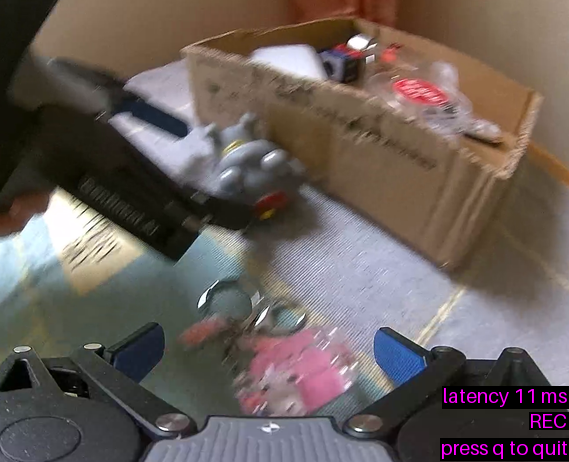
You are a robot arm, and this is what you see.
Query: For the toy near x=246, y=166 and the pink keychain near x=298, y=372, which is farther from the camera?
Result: the toy
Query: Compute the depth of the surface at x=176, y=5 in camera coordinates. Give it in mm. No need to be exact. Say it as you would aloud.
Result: five hundred twenty-two millimetres
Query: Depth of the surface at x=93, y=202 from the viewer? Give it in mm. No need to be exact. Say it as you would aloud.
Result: one hundred twelve millimetres
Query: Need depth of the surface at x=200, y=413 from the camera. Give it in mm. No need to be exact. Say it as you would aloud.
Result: one hundred thirty millimetres
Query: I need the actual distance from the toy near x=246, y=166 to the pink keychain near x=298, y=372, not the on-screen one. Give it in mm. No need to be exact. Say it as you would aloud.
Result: one hundred sixteen millimetres
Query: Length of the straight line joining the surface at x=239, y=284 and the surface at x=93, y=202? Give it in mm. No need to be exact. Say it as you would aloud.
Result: ninety-three millimetres
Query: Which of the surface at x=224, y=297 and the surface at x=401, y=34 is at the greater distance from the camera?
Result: the surface at x=401, y=34
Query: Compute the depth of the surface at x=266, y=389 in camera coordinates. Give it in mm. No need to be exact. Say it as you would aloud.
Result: one hundred forty millimetres
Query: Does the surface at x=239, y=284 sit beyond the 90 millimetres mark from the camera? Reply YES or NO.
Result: YES
